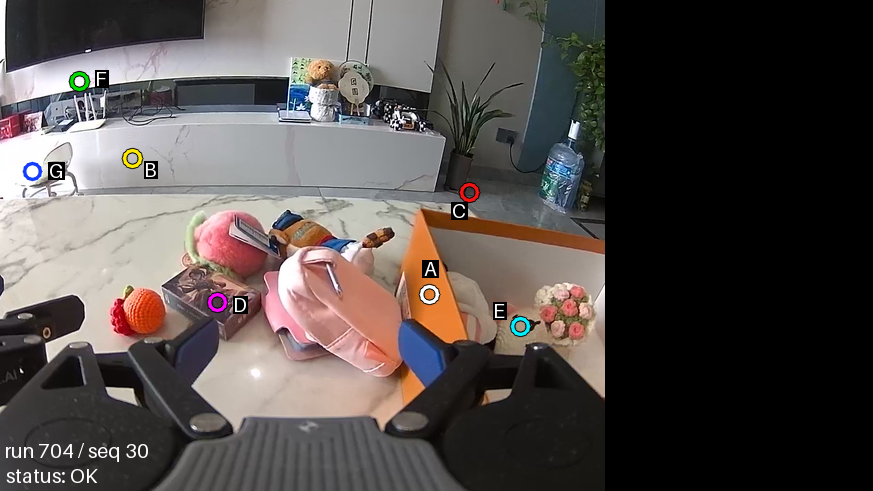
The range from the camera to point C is 1747 mm.
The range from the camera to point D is 309 mm.
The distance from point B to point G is 498 mm.
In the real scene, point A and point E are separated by 115 mm, point to point.
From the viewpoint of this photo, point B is 1440 mm away.
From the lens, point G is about 1131 mm away.
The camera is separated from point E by 263 mm.
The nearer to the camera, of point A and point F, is point A.
